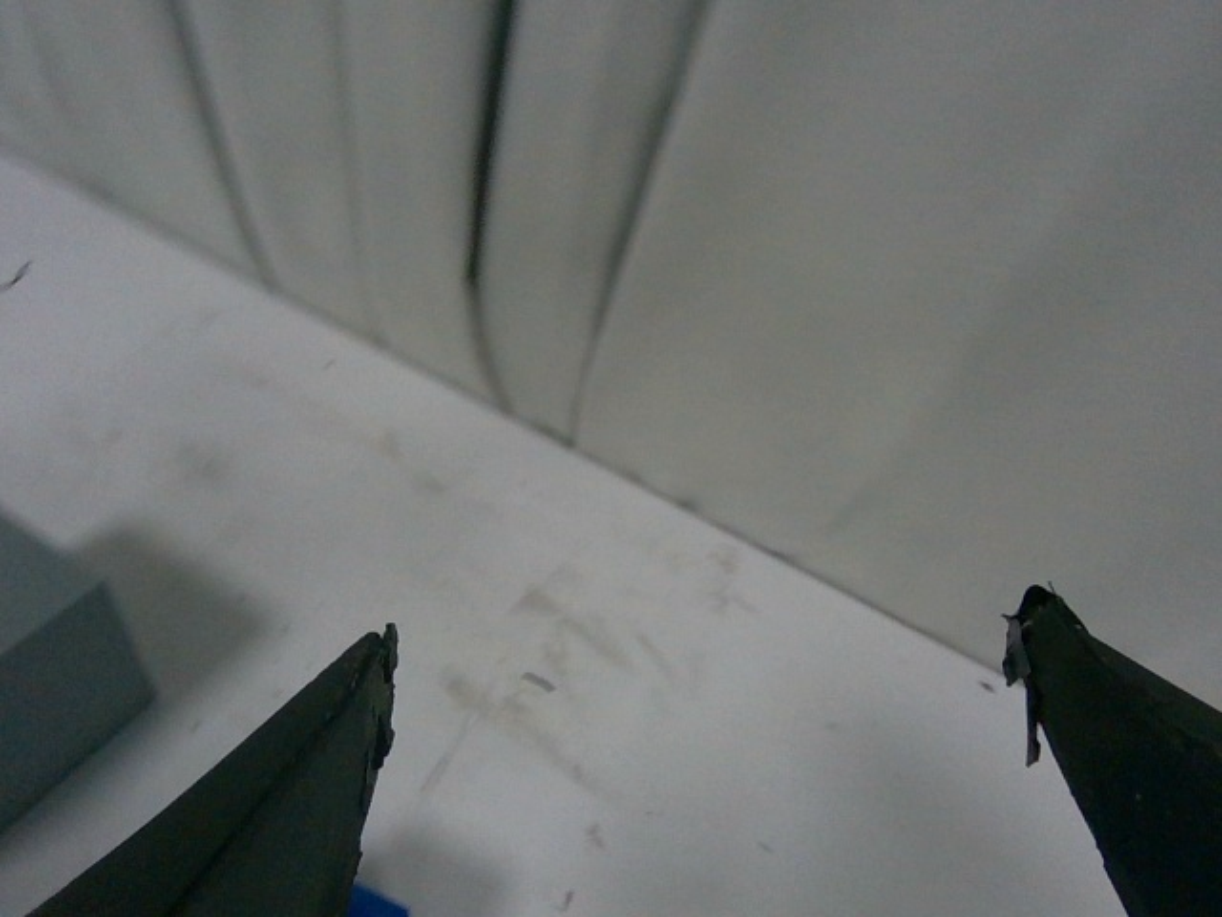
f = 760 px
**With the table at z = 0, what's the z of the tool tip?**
The drop is 22.3 centimeters.

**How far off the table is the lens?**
It's 30.6 centimeters up.

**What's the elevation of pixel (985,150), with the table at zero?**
Its height is 23.9 centimeters.

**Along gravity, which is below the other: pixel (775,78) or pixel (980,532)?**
Pixel (980,532) is lower.

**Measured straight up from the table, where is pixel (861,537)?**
It's 5.6 centimeters up.

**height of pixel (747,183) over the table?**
It's 20.0 centimeters up.

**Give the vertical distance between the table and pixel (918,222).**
Its height is 21.1 centimeters.

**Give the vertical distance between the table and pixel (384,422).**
It's 0.0 centimeters up.

